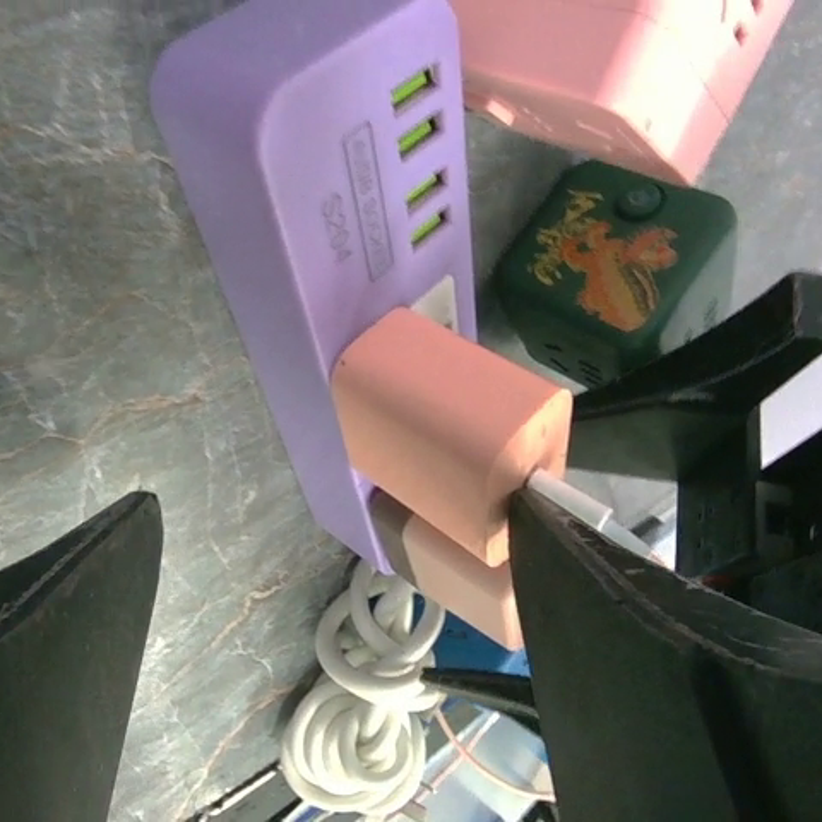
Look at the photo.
What's the fingertip-to-target distance if the target is the pink strip near (613, 60)?
a) 19 centimeters
b) 10 centimeters
c) 5 centimeters
d) 2 centimeters
b) 10 centimeters
What's the distance from the claw tips to the purple power strip near (288, 206)?
a) 20 centimeters
b) 6 centimeters
c) 11 centimeters
b) 6 centimeters
The gripper needs to line up with the peach plug near (440, 428); what side-to-side move does that take?
a) left: 2 centimeters
b) right: 2 centimeters
b) right: 2 centimeters
Is the dark green cube near (613, 264) at a distance of less than 20 centimeters from the tips of the gripper fingers?
a) No
b) Yes
b) Yes
